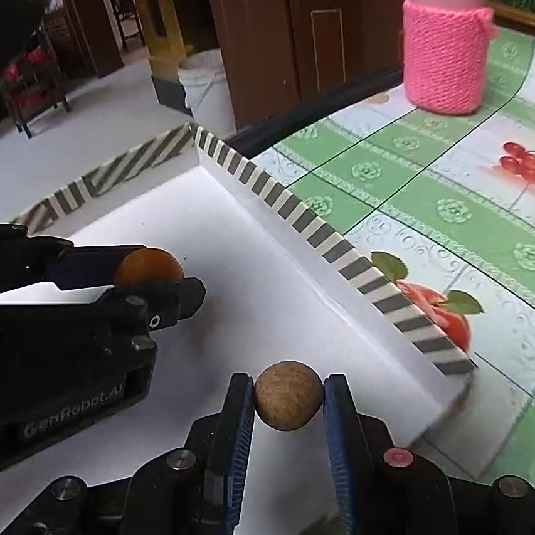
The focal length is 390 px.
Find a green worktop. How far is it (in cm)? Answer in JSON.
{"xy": [464, 244], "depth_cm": 20.5}
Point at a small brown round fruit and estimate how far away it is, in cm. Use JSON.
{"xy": [288, 394], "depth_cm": 11.1}
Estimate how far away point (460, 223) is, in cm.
21.6
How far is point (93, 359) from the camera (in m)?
0.092
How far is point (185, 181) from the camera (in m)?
0.246
